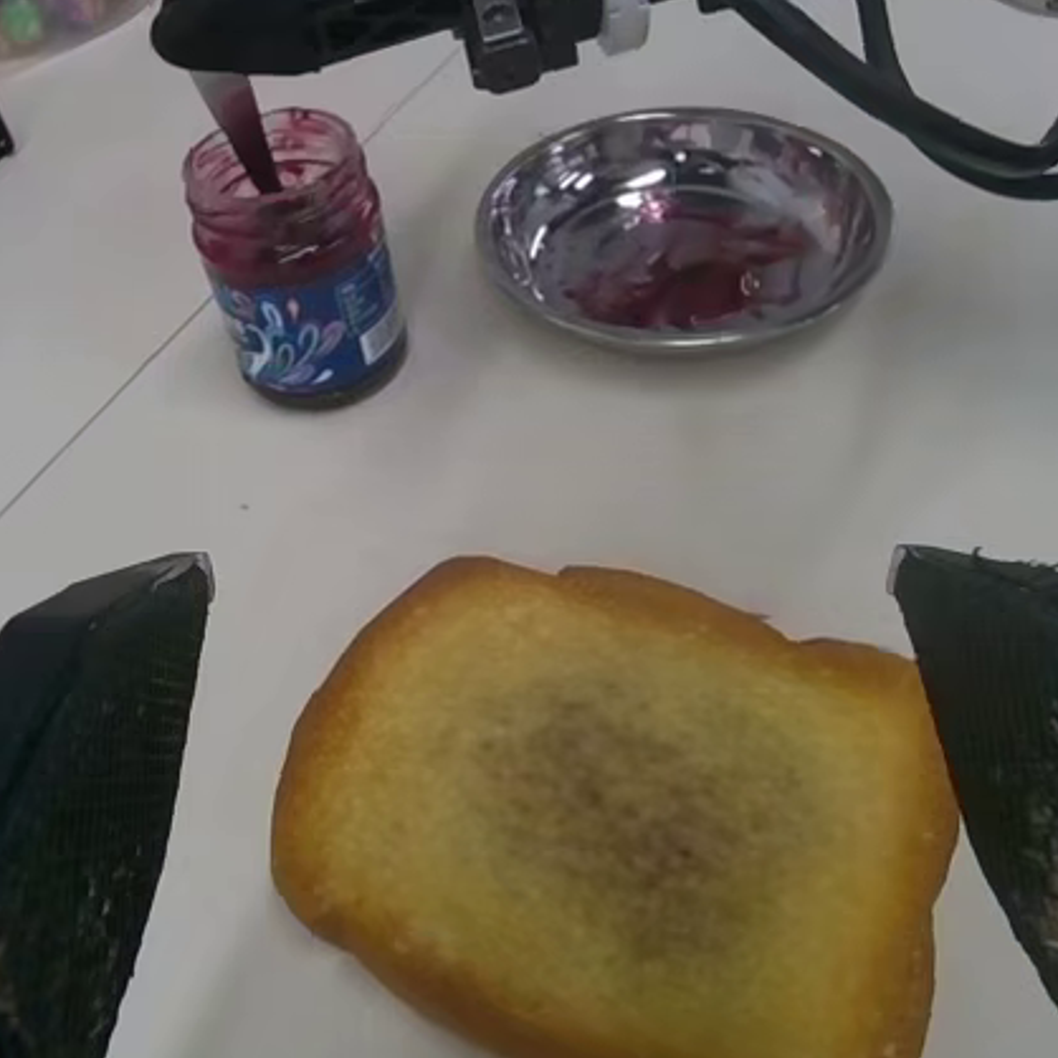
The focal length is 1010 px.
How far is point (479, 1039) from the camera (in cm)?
19.7
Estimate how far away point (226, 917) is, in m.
0.224
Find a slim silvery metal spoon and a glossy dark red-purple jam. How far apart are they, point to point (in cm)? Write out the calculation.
Slim silvery metal spoon: pixel (251, 135), depth: about 27.7 cm
Glossy dark red-purple jam: pixel (289, 264), depth: about 28.6 cm
Difference across the image: about 3.5 cm
Depth difference = 28.6 - 27.7 = 0.9 cm
Distance = sqrt(difference across the image^2 + depth difference^2) = sqrt(3.5^2 + 0.9^2) = 3.6 cm
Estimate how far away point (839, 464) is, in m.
0.292
